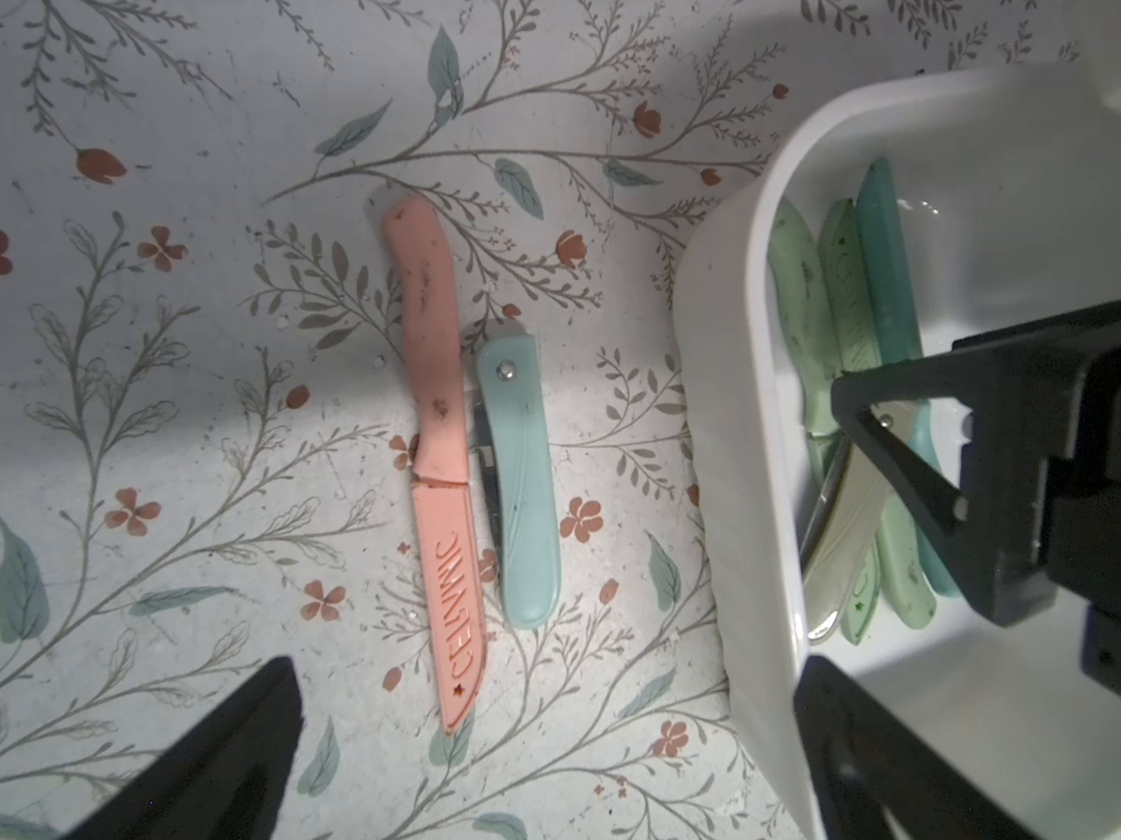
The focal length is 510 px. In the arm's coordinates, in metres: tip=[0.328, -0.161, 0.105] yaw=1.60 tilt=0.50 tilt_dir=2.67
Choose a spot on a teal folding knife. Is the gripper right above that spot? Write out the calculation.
Teal folding knife: at (519, 491)
Where the gripper would land: (484, 539)
Gap right in the picture ~ 0.011 m
Gap up in the picture ~ 0.017 m
Picture right, in the arm's axes = (cos(yaw), sin(yaw)) = (cos(1.60), sin(1.60)) = (-0.029, 1.000)
Picture up, in the arm's axes = (-sin(yaw), cos(yaw)) = (-1.000, -0.029)
Move = gap right * picture right + gap up * picture up = 0.011 * (-0.029, 1.000) + 0.017 * (-1.000, -0.029) = (-0.017, 0.011) m
New position = tip + move = (0.328, -0.161) + (-0.017, 0.011) = (0.311, -0.150) m
Length of the move = sqrt((-0.017)**2 + 0.011**2) = 0.02025 m
Lined up (within 0.02 m)? 0.02025 >= 0.02, so no
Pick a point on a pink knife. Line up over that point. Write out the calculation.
Pink knife: at (438, 452)
Where the gripper would land: (484, 539)
Gap right in the picture ~ -0.015 m
Gap up in the picture ~ 0.029 m
Picture right, in the arm's axes = (cos(yaw), sin(yaw)) = (cos(1.60), sin(1.60)) = (-0.029, 1.000)
Picture up, in the arm's axes = (-sin(yaw), cos(yaw)) = (-1.000, -0.029)
Move = gap right * picture right + gap up * picture up = -0.015 * (-0.029, 1.000) + 0.029 * (-1.000, -0.029) = (-0.029, -0.016) m
New position = tip + move = (0.328, -0.161) + (-0.029, -0.016) = (0.299, -0.177) m
Length of the move = sqrt((-0.029)**2 + (-0.016)**2) = 0.033 m
Lined up before the move (within 0.02 m)? 0.033 >= 0.02, so no
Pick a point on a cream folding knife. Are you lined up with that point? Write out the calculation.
Cream folding knife: at (849, 522)
Where the gripper would land: (484, 539)
Gap right in the picture ~ 0.148 m
Gap up in the picture ~ -0.002 m
Picture right, in the arm's axes = (cos(yaw), sin(yaw)) = (cos(1.60), sin(1.60)) = (-0.029, 1.000)
Picture up, in the arm's axes = (-sin(yaw), cos(yaw)) = (-1.000, -0.029)
Move = gap right * picture right + gap up * picture up = 0.148 * (-0.029, 1.000) + (-0.002) * (-1.000, -0.029) = (-0.002, 0.148) m
New position = tip + move = (0.328, -0.161) + (-0.002, 0.148) = (0.326, -0.013) m
Length of the move = sqrt((-0.002)**2 + 0.148**2) = 0.148 m
Lined up (within 0.02 m)? 0.148 >= 0.02, so no
